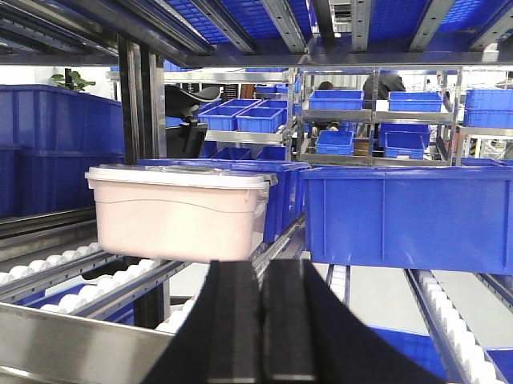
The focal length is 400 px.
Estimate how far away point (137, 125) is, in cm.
95.4
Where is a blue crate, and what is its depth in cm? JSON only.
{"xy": [405, 217], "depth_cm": 65.9}
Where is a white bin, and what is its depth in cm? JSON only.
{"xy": [177, 211], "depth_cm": 63.7}
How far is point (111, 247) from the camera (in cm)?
68.4
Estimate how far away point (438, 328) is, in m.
0.496
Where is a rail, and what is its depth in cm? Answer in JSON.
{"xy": [73, 345], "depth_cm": 37.5}
